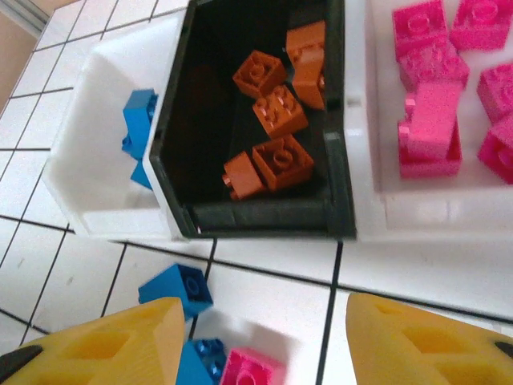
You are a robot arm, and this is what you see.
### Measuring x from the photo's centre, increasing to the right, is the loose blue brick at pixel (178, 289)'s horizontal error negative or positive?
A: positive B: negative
B

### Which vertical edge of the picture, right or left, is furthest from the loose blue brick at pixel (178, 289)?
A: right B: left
A

